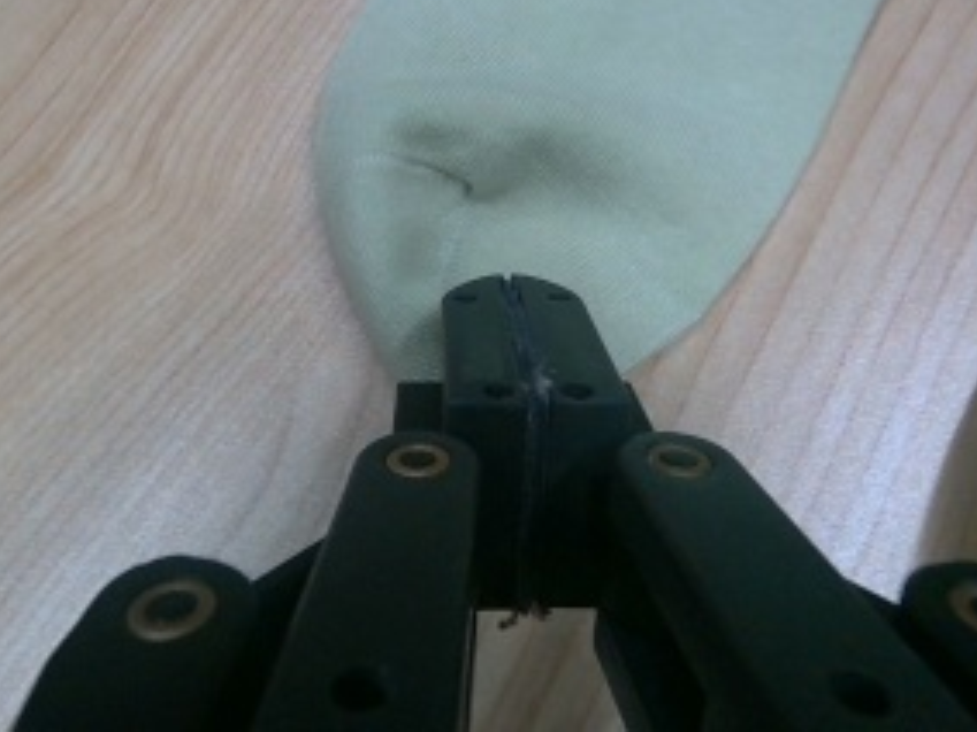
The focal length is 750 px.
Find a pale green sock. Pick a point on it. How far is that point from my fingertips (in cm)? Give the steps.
Where the fingertips would meet: pixel (503, 361), depth ~ 11.2 cm
Pale green sock: pixel (588, 70), depth ~ 12.5 cm
Ahead = object depth - fingertip depth = 12.5 - 11.2 = 1.3 cm
Right of the fingertips ~ 1.6 cm
Down from the fingertips ~ -4.8 cm
Distance = sqrt(ahead**2 + right**2 + down**2) = sqrt(1.3**2 + 1.6**2 + (-4.8)**2) = 5.2 cm
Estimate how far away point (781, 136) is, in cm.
12.2
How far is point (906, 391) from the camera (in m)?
0.107
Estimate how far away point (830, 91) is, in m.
0.124
